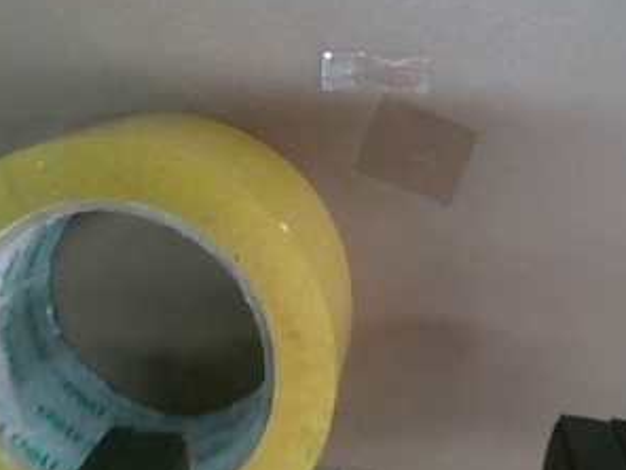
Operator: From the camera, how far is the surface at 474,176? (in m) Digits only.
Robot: 0.233
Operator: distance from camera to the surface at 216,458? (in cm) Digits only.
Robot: 22.2
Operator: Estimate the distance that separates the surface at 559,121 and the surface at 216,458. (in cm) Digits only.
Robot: 13.1
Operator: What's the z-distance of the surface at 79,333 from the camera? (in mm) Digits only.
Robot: 262
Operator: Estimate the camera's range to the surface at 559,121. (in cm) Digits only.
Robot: 22.6
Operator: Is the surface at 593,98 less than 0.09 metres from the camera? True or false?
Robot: false
